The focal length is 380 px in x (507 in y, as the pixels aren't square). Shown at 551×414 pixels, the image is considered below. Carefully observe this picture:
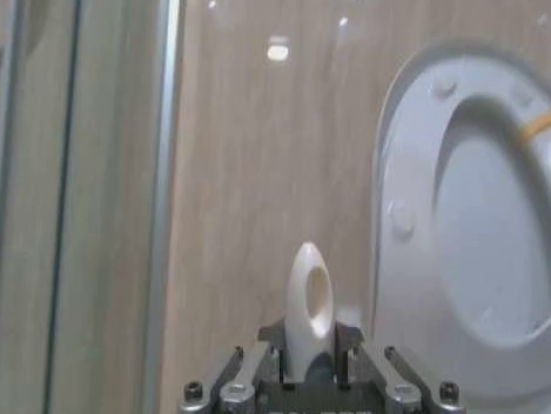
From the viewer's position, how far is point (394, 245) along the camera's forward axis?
550mm

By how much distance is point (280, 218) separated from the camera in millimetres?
851

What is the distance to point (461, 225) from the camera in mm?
627

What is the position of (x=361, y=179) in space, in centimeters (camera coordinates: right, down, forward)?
(19.4, -4.7, 86.3)

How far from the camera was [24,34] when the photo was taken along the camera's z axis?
0.433 meters

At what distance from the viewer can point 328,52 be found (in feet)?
3.003

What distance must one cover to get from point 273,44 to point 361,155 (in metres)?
0.290

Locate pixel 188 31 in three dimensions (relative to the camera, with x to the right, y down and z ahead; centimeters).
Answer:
(-20.7, -31.0, 91.3)

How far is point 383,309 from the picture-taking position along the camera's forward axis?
530 millimetres

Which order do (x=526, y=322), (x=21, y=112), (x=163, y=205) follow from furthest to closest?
1. (x=163, y=205)
2. (x=526, y=322)
3. (x=21, y=112)

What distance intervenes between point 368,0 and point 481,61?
33.7 centimetres

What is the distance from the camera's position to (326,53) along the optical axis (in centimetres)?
91.5

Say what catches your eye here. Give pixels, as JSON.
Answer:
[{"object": "toilet brush", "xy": [308, 298]}]

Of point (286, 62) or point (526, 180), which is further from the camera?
point (286, 62)

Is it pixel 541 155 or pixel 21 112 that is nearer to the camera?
pixel 21 112

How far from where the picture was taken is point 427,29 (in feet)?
3.027

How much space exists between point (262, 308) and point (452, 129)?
463mm

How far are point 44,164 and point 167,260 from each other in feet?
1.324
